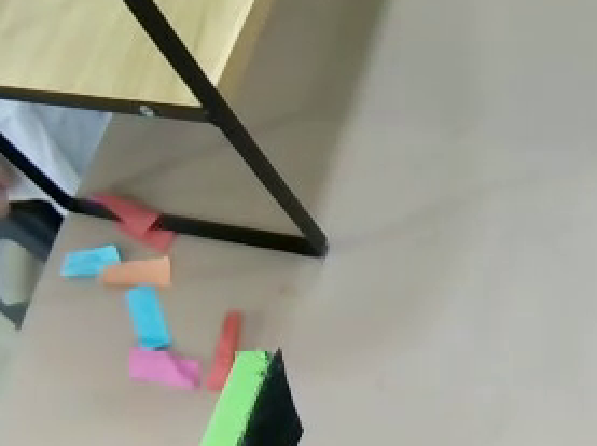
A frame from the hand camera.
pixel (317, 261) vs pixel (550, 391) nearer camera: pixel (550, 391)
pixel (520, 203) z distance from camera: 17.4 in
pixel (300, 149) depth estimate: 20.2 in
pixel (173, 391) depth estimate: 18.4 in
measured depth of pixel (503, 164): 17.9 in
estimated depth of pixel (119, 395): 18.9 in
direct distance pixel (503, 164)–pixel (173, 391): 9.5 in
